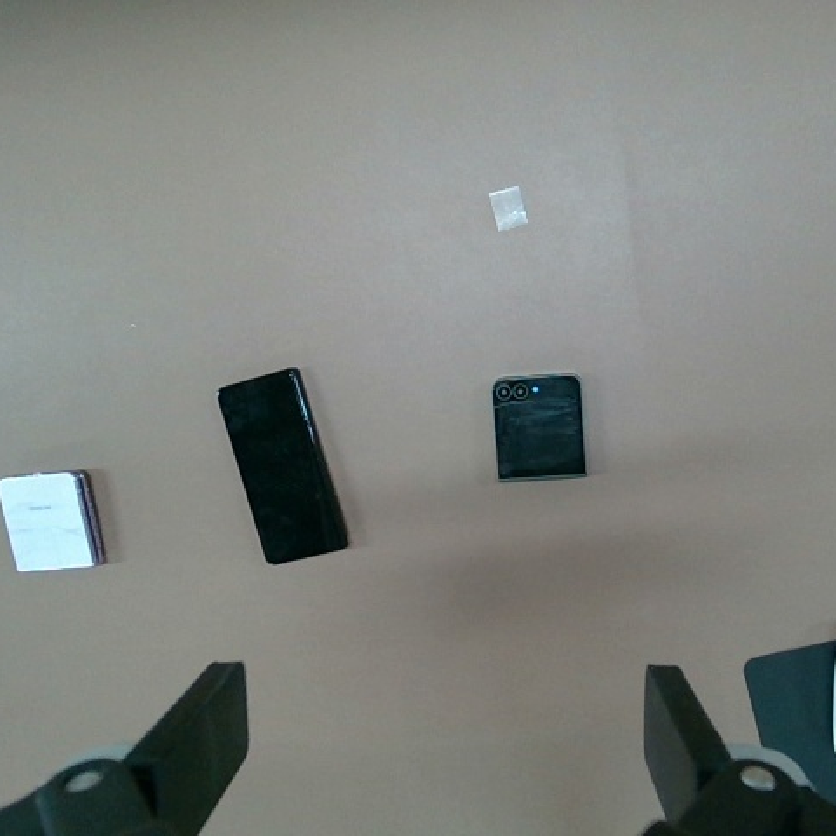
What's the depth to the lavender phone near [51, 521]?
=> 585 millimetres
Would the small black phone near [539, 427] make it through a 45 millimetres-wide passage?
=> no
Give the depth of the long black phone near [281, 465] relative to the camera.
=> 567 millimetres
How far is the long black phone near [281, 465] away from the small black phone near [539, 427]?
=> 218 millimetres
